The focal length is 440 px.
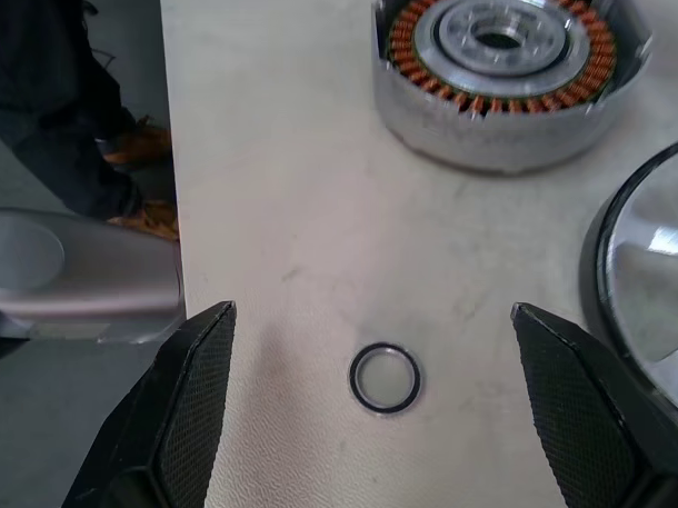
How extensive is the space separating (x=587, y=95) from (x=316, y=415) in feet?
0.431

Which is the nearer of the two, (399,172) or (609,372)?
(609,372)

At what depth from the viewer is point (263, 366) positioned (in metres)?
0.125

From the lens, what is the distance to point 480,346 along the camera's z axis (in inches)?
4.96

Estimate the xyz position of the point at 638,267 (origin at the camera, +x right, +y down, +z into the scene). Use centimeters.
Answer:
(8.8, 0.4, 12.9)

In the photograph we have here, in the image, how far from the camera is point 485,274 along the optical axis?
0.138 m

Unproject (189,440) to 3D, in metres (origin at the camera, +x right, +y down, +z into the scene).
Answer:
(-0.025, 0.031, 0.073)

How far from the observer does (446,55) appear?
0.500ft

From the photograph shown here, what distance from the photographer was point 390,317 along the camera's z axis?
0.132m

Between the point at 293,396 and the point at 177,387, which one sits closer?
the point at 177,387

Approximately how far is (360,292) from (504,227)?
5.3cm

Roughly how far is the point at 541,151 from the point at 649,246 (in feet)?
0.142

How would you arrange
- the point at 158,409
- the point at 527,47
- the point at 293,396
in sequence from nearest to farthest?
the point at 158,409 < the point at 293,396 < the point at 527,47

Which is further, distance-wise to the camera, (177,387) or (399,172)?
(399,172)

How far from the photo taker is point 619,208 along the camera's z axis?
0.434 ft

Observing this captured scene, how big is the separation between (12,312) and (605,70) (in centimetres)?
35.5

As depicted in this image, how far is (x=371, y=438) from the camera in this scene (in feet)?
0.378

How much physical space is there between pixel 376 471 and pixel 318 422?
0.019 meters

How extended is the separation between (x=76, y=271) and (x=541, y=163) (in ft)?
1.030

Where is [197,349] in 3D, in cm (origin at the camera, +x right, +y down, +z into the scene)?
(-2.6, 1.8, 8.2)

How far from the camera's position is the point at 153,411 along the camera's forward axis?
0.223 feet

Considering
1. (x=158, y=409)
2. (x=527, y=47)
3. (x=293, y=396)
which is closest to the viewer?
(x=158, y=409)

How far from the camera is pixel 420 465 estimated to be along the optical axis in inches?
4.37
